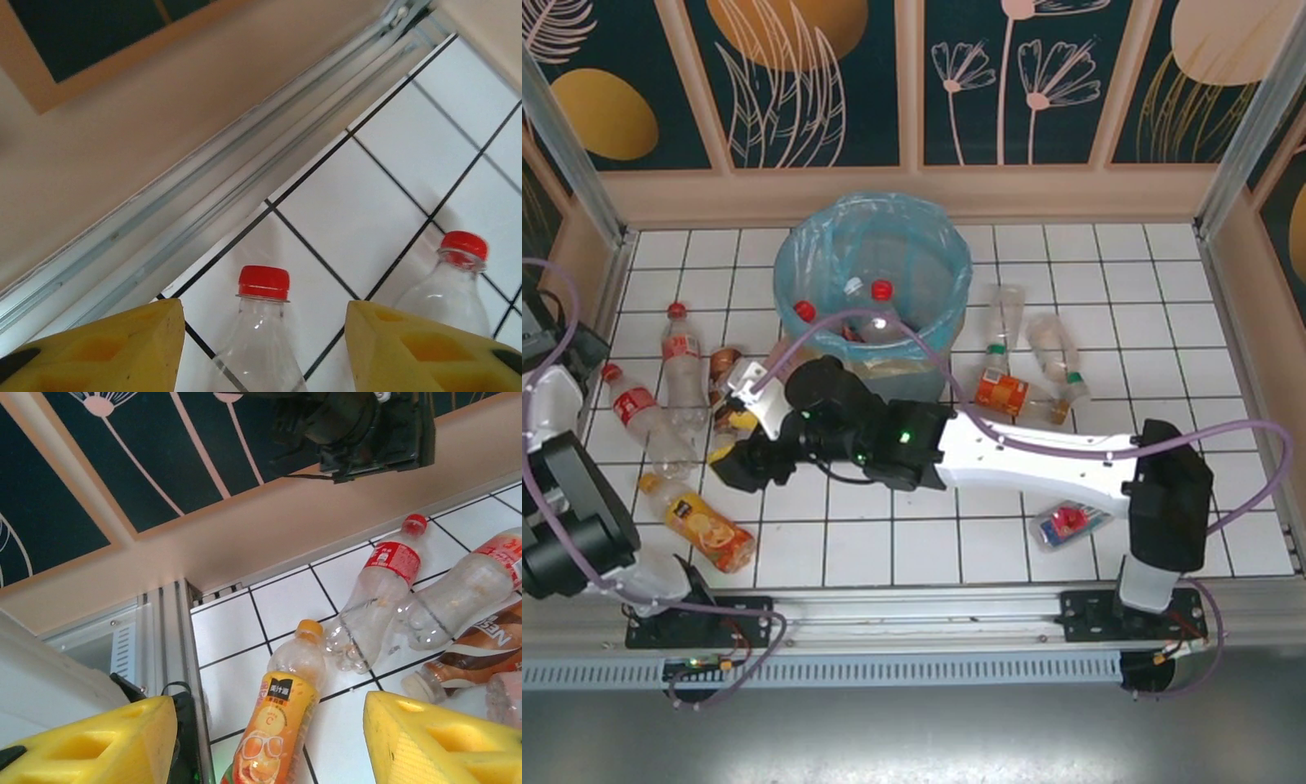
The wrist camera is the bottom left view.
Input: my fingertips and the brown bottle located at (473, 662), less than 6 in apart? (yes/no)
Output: No
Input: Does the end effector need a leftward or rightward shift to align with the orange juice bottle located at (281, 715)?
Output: Right
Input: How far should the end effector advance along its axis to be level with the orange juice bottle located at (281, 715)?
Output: 14.8 cm
